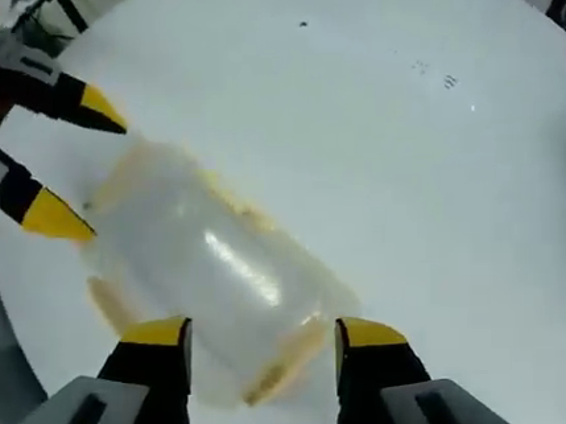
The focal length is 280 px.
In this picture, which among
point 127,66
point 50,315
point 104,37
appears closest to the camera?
point 50,315

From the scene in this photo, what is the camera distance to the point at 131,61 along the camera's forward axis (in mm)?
337

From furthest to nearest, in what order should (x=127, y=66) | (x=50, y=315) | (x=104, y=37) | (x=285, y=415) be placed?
(x=104, y=37)
(x=127, y=66)
(x=50, y=315)
(x=285, y=415)

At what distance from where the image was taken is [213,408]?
187mm

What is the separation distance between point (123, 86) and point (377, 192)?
0.355m

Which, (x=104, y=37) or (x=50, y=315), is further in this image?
(x=104, y=37)

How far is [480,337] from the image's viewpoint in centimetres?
18.2

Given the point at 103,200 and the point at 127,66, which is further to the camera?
the point at 127,66

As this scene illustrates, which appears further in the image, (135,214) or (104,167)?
(104,167)

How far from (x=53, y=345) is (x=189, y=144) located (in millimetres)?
284

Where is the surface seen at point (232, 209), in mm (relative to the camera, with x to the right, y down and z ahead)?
(-44, -2, 242)

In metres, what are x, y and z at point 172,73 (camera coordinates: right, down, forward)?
(-0.143, -0.180, 0.311)

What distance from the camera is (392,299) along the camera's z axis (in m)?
0.205

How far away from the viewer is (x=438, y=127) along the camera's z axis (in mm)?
249

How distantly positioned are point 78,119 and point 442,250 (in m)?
0.302

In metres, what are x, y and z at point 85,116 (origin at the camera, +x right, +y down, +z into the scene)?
(-0.137, -0.064, 0.150)

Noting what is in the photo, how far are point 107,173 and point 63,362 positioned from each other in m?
0.228

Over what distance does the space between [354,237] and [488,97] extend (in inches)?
10.15

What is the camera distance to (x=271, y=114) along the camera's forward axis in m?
0.271

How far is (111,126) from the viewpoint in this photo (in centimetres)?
16.8

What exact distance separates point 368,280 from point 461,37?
1.246 feet

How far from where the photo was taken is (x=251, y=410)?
18.5 centimetres

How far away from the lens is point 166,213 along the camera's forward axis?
9.71 inches
